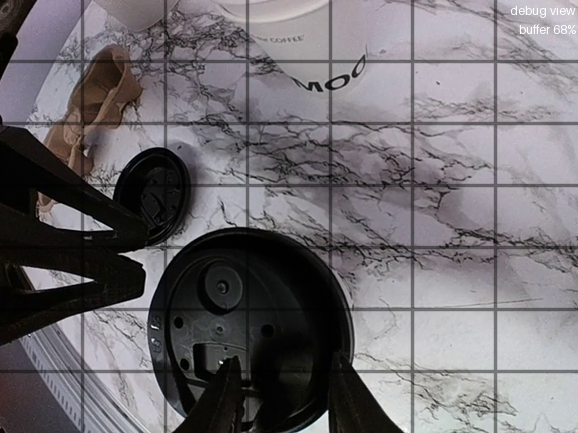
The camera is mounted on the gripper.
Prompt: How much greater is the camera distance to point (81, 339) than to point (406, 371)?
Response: about 11.7 cm

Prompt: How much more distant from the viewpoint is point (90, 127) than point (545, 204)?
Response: about 11.1 cm

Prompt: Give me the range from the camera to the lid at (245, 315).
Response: about 10.3 cm

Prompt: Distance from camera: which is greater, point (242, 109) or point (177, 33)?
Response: point (177, 33)

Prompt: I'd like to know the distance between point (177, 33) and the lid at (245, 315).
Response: about 34.3 cm

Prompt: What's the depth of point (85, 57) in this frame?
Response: about 39.3 cm

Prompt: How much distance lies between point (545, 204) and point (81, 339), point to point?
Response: about 47.3 cm

